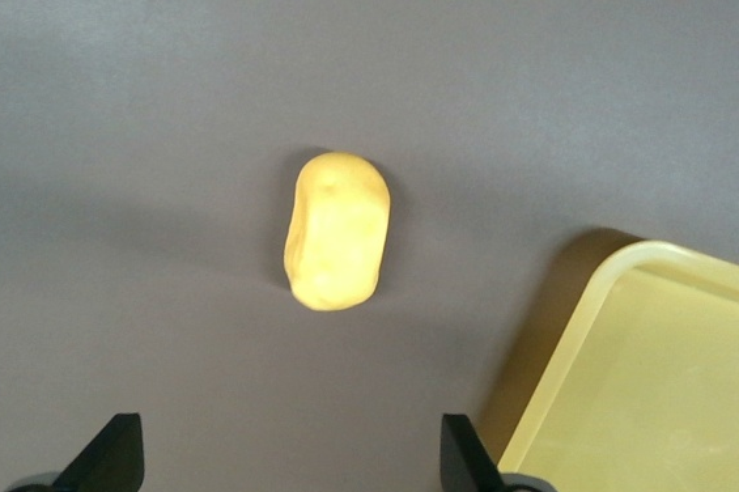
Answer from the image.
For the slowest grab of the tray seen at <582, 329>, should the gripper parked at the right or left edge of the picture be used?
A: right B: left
B
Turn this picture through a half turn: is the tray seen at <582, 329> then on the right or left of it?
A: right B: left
B
